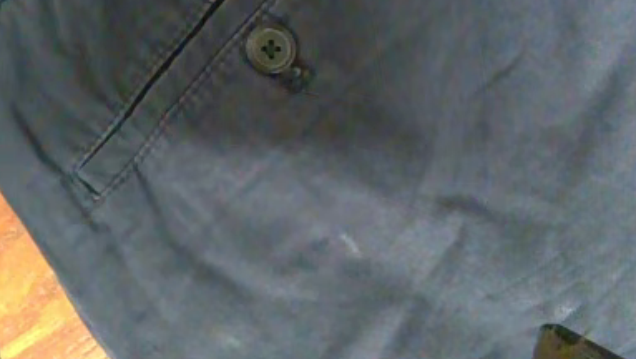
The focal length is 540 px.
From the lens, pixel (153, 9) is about 162 millimeters away.
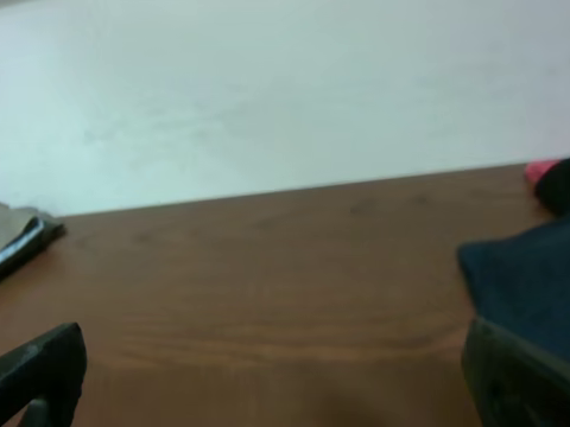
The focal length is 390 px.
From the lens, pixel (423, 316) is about 365 millimeters away.
